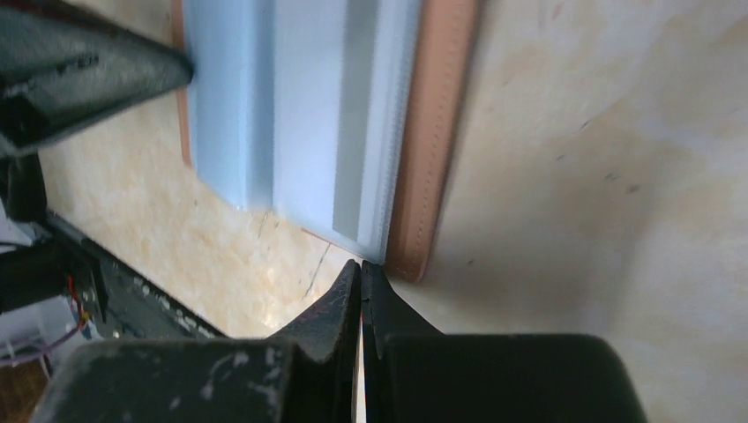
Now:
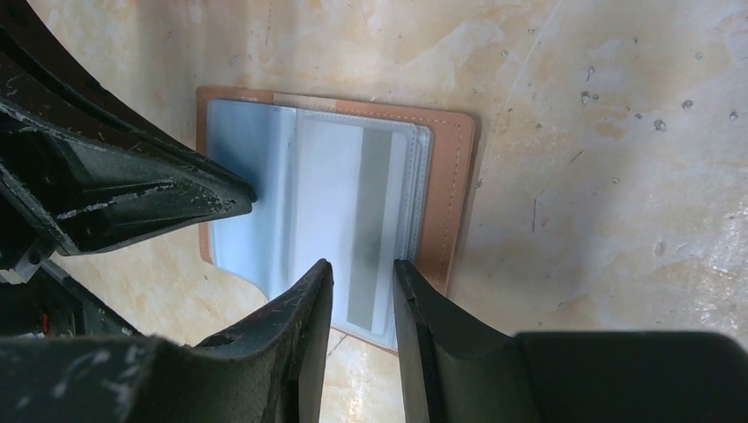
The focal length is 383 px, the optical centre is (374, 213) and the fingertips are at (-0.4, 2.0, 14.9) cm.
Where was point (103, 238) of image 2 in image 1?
[42, 134]
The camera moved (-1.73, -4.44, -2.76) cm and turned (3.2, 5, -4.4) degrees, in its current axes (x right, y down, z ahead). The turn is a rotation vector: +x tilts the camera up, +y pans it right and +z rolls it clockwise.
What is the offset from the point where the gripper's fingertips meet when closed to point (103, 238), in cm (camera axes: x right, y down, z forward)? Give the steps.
In image 1: (42, 134)
Lens distortion: small
Corrected for the turn = (42, 134) rotated by (-3.2, -5, 4.4) degrees = (-10, 122)
Parallax in y = 122 - 238 = -116 px
Pixels from centre = 122 - 213 = -91 px
Depth = (focal length * move down - pixels from centre * move ahead) / parallax = (383 * (-4.44) - (-91) * (-2.76)) / (-116) = (-1700.52 - 251.16) / (-116) = -1951.68 / (-116) = 16.8 cm
Right of the camera ≈ -12.1 cm
Down from the camera ≈ 1.1 cm
From the fingertips = (right, down, depth) - fingertips = (-12.1, 1.1, 16.8) - (-0.4, 2.0, 14.9) = (-11.7, -0.9, 1.9) cm
Would closing now pinch that exact spot? no
